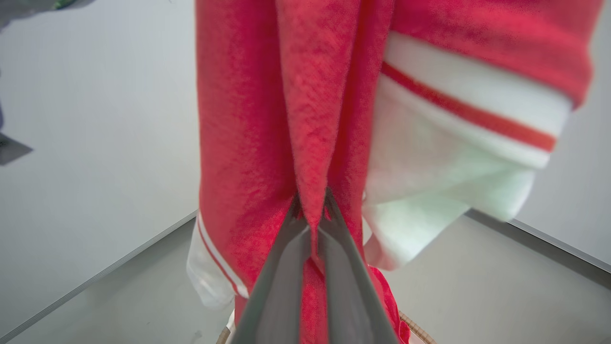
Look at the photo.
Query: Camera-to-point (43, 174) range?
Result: 339 mm
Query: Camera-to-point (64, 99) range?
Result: 320 mm
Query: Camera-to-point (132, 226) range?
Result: 485 mm
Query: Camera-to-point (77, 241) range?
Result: 412 mm
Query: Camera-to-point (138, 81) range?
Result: 381 mm
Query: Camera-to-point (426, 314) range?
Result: 474 mm
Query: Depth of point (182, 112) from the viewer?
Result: 459 mm
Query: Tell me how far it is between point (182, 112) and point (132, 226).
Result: 264 mm
